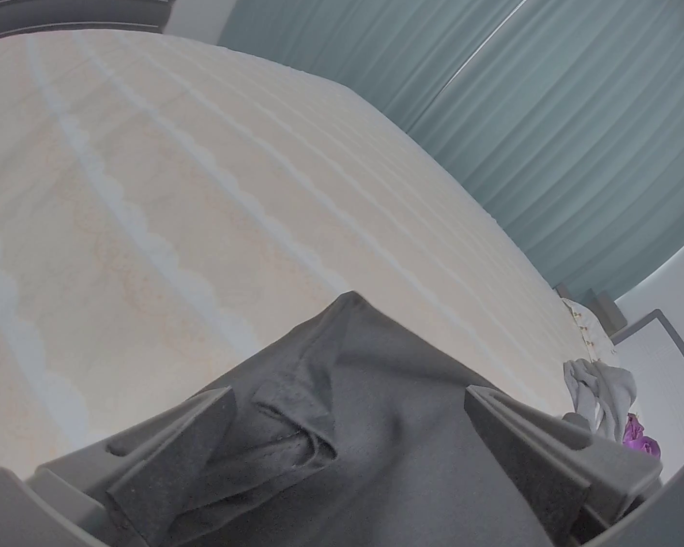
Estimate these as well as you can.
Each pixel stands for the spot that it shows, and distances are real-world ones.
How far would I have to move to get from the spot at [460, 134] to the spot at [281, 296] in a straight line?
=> About 1418 millimetres.
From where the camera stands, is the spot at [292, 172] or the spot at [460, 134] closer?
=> The spot at [292, 172].
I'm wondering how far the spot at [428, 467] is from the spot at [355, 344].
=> About 85 millimetres.
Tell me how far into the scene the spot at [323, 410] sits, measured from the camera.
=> About 105 millimetres.
